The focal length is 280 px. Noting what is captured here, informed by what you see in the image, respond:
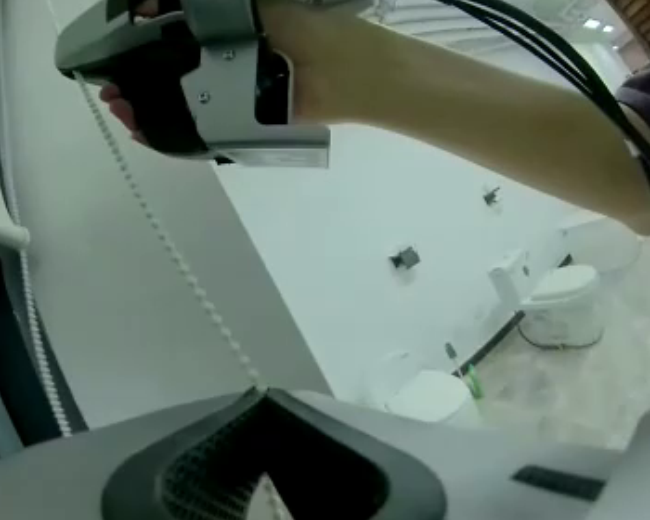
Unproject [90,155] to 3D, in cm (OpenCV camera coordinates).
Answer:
(-25.9, -12.2, 23.5)

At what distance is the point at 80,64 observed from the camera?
0.347ft

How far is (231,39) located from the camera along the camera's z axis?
10.5 cm

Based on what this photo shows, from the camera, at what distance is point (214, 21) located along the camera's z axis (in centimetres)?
9.6

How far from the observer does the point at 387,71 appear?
0.136m

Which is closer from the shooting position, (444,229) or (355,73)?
(355,73)

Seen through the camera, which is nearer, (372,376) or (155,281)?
(155,281)

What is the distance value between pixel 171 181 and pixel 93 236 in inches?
4.09

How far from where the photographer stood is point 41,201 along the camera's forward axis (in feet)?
0.688

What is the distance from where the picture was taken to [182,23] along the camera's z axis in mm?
102

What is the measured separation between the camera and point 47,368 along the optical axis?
0.174 m

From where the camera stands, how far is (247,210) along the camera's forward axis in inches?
72.36

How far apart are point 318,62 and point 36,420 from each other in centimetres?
35.7

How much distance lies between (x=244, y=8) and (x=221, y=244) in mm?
209

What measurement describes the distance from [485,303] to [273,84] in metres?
2.648

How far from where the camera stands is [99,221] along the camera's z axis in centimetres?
23.3

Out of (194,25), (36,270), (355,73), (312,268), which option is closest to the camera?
(194,25)

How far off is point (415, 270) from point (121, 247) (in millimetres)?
2093

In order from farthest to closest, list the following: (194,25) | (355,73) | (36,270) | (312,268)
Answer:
(312,268)
(36,270)
(355,73)
(194,25)

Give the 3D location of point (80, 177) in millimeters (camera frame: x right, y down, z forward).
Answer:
(-265, -94, 230)

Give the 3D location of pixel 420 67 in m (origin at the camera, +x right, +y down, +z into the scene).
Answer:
(0.055, -0.102, 0.135)

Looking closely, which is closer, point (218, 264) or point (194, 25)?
point (194, 25)

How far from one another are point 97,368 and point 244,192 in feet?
5.844
